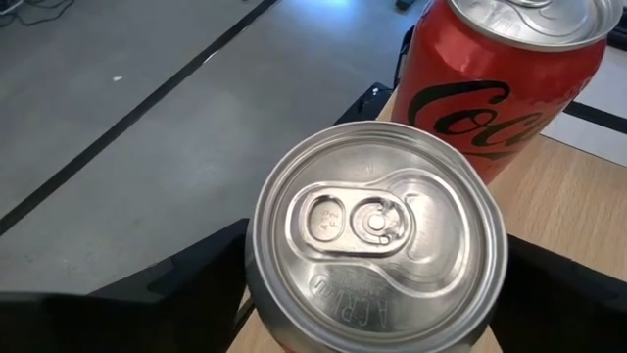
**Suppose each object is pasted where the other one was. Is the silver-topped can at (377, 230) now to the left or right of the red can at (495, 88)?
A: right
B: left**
A: right

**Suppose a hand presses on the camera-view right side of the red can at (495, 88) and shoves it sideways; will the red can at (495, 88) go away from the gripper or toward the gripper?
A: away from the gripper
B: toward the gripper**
B: toward the gripper

